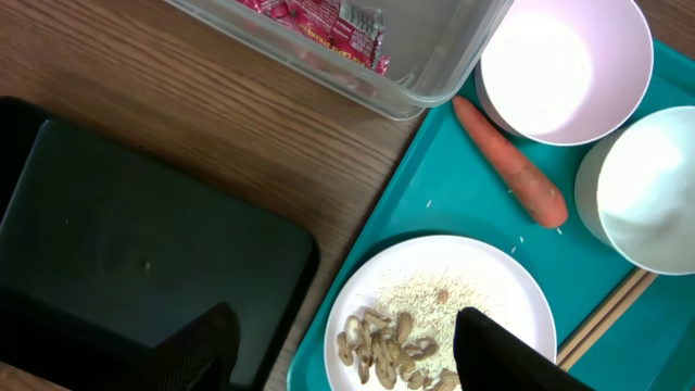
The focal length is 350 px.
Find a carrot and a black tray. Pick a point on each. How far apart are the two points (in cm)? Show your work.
Carrot: at (539, 194), depth ~ 26.8 cm
Black tray: at (134, 248), depth ~ 29.2 cm
Difference in the image plane ~ 32.7 cm
Depth difference = 29.2 - 26.8 = 2.4 cm
Total distance = sqrt(difference in the image plane**2 + depth difference**2) = sqrt(32.7**2 + 2.4**2) = 32.8 cm
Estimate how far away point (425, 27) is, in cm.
28.5
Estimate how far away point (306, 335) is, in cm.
28.9
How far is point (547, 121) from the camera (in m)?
0.284
